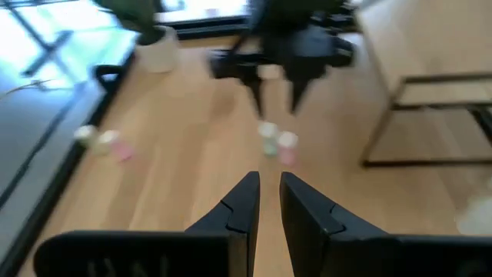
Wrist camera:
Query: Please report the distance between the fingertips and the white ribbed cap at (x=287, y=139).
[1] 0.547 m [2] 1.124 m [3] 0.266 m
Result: 3
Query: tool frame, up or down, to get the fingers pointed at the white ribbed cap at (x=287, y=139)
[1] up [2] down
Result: 2
